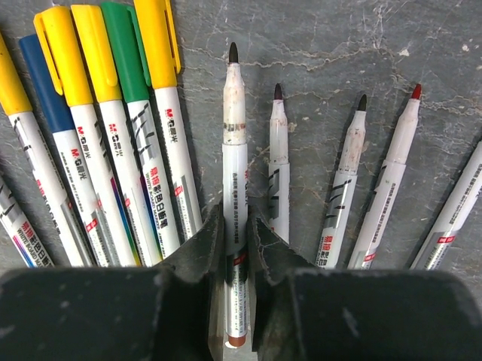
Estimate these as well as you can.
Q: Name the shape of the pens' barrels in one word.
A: Cylindrical
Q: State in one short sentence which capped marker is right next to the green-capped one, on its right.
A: A yellow-capped marker is right next to the green-capped one, on its right.
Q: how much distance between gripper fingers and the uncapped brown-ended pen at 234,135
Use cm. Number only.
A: 5.2
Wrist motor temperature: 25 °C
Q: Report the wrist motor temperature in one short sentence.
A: The wrist motor temperature is 25 °C.
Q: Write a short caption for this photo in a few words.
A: Gripper over marker pens
